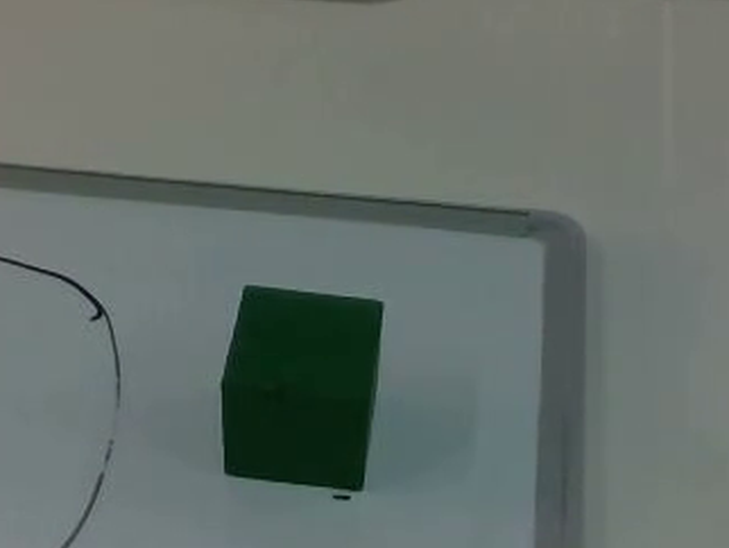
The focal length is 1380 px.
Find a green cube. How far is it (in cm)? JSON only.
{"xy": [304, 386], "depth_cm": 44.7}
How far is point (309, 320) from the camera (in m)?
0.47
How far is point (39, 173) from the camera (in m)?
0.60
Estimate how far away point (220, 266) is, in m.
0.56
